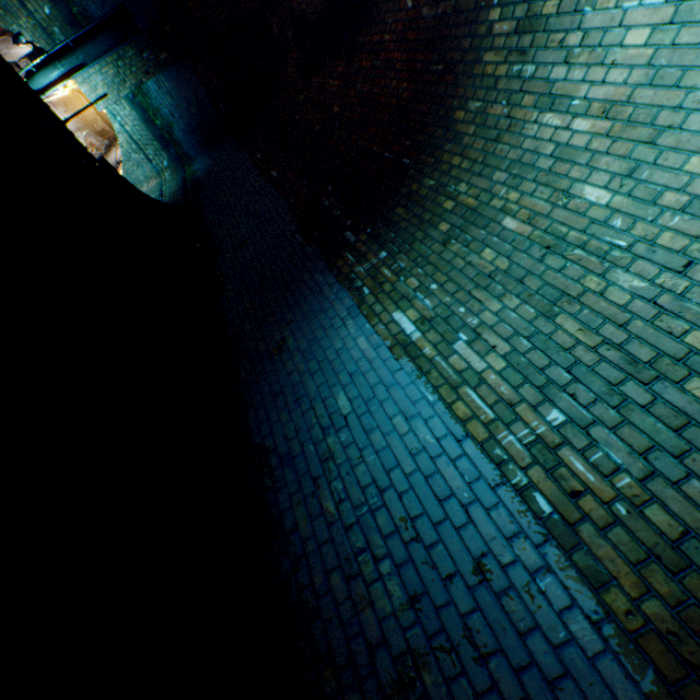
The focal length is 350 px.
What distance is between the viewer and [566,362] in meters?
2.04

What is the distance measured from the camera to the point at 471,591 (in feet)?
5.39

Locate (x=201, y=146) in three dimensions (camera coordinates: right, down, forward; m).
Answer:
(-4.28, -5.89, 10.10)

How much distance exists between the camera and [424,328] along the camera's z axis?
2.70m

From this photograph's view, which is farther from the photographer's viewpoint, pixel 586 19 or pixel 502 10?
pixel 502 10

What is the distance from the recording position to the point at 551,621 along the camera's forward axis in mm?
1470

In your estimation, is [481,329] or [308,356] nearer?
[481,329]

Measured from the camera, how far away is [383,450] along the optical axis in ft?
7.39

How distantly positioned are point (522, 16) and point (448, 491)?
3615 millimetres

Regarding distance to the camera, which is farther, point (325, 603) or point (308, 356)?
point (308, 356)

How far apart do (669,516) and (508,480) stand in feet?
2.09

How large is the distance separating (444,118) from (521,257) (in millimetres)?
2019

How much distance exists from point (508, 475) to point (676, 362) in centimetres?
99

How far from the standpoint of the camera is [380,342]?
2.82 m

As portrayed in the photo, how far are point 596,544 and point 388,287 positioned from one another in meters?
2.28

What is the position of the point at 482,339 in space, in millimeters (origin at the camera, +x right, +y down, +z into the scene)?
(911, -71, 2400)

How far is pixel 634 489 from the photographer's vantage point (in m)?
1.59

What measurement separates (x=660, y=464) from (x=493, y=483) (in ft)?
2.39

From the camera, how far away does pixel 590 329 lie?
2.05m

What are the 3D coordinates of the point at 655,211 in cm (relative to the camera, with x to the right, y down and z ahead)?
(174, -79, 200)

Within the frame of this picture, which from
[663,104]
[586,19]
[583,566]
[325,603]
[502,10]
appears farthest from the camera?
[502,10]

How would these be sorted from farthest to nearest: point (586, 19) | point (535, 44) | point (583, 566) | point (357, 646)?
1. point (535, 44)
2. point (586, 19)
3. point (357, 646)
4. point (583, 566)

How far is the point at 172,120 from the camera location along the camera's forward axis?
9758 mm
